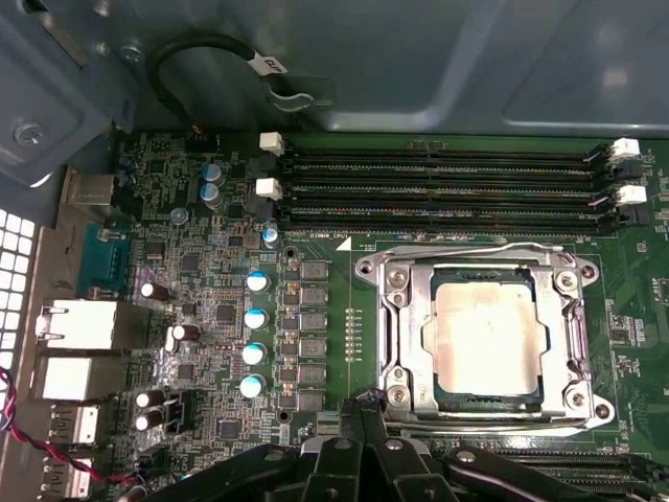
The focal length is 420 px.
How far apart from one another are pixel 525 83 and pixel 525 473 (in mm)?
134

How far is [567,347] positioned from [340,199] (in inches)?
4.36

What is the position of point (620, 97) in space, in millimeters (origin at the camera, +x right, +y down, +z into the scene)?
(115, -64, 164)

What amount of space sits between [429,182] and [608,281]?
8.8 cm

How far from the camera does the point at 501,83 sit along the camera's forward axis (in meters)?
0.156

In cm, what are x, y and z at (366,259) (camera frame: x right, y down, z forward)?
(1.4, 0.1, 17.7)

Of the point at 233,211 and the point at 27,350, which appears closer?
the point at 27,350

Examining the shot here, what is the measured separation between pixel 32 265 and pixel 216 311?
0.219 feet

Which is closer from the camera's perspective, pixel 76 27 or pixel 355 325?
pixel 76 27

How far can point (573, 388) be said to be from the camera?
0.529 feet

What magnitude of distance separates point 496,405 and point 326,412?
0.067 meters

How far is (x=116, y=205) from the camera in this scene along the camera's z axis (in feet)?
0.535

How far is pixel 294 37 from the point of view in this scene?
0.453 ft

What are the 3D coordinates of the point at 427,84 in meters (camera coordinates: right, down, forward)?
(0.037, -0.068, 0.162)

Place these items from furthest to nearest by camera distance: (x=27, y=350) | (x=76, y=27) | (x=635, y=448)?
(x=635, y=448), (x=27, y=350), (x=76, y=27)

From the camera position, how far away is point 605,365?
0.168 metres

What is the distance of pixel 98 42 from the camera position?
128 millimetres

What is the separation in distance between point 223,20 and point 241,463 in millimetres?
129

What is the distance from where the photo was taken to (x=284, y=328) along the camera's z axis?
0.172 m

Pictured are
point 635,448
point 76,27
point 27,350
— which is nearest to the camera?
point 76,27

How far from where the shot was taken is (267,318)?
17.0cm

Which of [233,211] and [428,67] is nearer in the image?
[428,67]

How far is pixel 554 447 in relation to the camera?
0.161 meters
